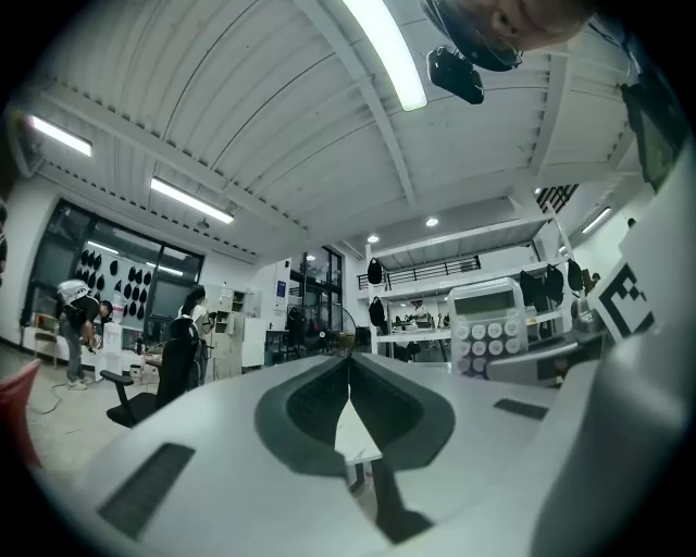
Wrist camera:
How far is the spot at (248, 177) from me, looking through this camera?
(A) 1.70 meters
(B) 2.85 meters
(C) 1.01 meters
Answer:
(A)
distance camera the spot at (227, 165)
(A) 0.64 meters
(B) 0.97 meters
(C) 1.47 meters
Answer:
(C)
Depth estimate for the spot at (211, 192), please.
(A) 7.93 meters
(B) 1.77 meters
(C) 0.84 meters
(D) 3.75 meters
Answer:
(B)
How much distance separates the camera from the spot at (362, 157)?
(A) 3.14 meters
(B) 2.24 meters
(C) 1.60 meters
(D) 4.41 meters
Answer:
(C)
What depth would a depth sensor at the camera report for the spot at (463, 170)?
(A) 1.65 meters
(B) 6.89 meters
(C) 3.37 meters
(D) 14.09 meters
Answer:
(A)
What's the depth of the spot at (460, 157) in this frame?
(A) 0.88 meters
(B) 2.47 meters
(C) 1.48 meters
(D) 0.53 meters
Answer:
(C)
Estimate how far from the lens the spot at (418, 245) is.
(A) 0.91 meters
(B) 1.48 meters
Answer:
(B)
